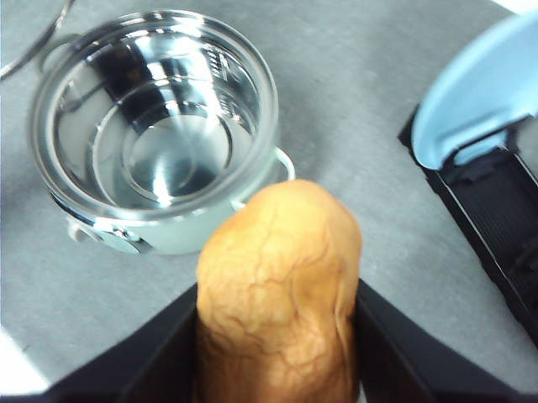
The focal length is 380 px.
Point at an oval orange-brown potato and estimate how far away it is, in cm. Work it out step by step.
Position in the image: (279, 264)
Endpoints: (198, 291), (356, 292)
Apparent size = √((356 − 198)² + (292 − 291)²) = 158 px
Real size ≈ 4.1 cm
Distance from the camera = focal length × real size ÷ apparent size = 380 × 4.1 ÷ 158 = 9.9 cm
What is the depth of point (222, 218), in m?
0.369
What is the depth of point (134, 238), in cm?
36.0
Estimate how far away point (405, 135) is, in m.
0.489
